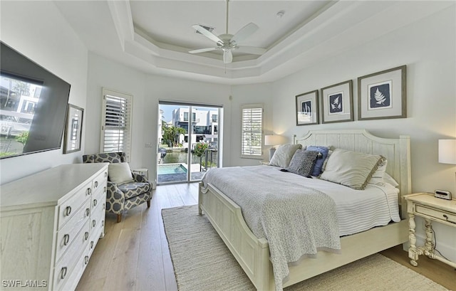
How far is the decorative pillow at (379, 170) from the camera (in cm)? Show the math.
Endpoints: (385, 158), (373, 184)
Physical size ≈ 35.8 cm
Size in the image = sqrt((385 - 373)^2 + (184 - 158)^2) = 29 px
Focal length ≈ 180 px
Distance = focal length * physical size / size in the image = 180 * 35.8 / 29 = 222.2 cm
